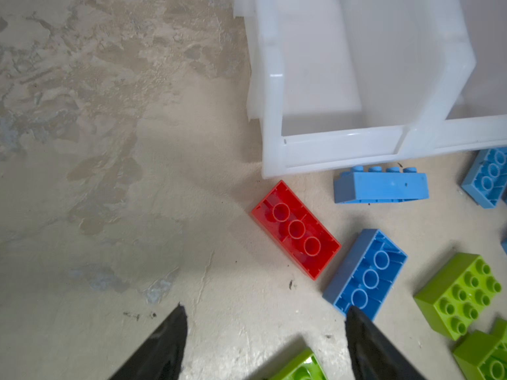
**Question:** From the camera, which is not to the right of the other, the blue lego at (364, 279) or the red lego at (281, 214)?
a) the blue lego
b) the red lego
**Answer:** b

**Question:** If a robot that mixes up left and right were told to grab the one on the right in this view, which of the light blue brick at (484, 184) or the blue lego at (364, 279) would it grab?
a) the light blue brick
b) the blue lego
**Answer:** b

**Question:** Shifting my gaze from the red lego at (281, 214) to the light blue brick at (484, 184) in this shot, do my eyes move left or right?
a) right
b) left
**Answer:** a

